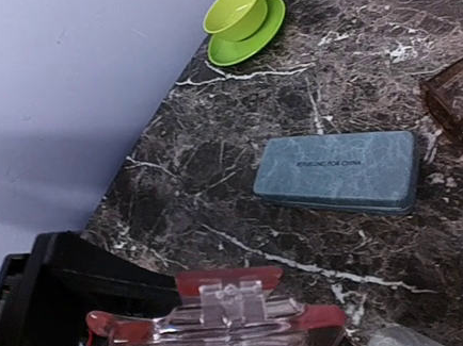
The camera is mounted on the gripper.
Query: Range to the blue-grey case?
Result: 299mm
Query: In this image, is the blue-grey case narrower than 140mm?
Result: Yes
